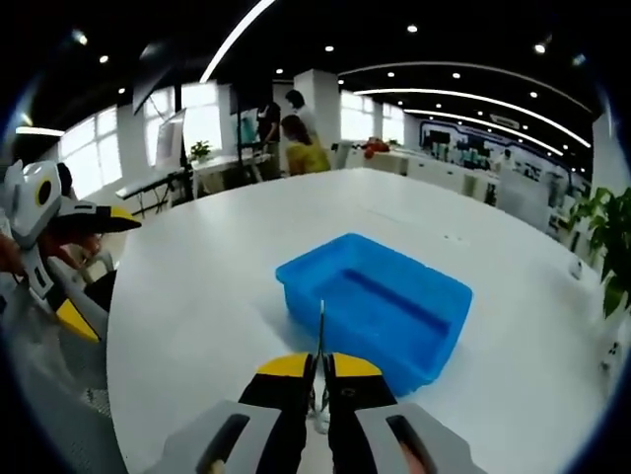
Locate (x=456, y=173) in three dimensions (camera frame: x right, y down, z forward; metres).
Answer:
(1.597, -0.912, 1.879)

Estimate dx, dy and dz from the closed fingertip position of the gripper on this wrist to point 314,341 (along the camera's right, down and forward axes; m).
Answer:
(-0.007, 0.023, 0.063)

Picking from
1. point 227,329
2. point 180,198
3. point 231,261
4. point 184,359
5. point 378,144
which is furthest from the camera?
point 378,144

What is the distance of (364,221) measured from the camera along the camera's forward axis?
0.430m

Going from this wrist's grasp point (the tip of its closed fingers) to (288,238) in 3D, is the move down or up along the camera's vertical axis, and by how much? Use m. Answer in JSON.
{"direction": "up", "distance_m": 0.087}

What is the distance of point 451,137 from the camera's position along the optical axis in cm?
385.2

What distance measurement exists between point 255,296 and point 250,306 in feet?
0.057

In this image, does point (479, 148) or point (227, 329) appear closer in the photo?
point (227, 329)

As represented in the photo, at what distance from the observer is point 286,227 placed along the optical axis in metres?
0.404

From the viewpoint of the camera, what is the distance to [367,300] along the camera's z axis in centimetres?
23.1

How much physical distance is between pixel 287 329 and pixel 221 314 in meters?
0.079

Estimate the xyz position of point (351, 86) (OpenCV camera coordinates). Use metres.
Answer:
(0.848, -4.165, 3.954)

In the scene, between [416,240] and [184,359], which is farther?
[416,240]

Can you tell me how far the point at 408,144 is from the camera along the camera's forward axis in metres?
5.066

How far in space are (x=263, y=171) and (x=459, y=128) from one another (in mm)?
4866

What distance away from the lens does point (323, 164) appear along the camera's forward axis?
1748 mm

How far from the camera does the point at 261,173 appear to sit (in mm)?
2235

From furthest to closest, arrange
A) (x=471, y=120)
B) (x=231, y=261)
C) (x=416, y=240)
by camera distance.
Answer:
(x=471, y=120)
(x=416, y=240)
(x=231, y=261)

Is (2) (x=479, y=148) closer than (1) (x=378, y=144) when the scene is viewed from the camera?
No

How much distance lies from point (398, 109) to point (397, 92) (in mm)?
700

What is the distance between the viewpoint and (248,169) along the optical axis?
2.104 meters

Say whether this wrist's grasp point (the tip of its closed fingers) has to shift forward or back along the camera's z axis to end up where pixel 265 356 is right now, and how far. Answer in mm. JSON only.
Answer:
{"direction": "forward", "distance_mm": 45}

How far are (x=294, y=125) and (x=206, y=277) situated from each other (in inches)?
66.56

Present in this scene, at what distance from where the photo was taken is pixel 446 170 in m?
1.966

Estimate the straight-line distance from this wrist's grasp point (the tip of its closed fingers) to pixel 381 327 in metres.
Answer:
0.096

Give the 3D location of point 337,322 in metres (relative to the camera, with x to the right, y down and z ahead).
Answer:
(0.016, 0.054, 0.156)
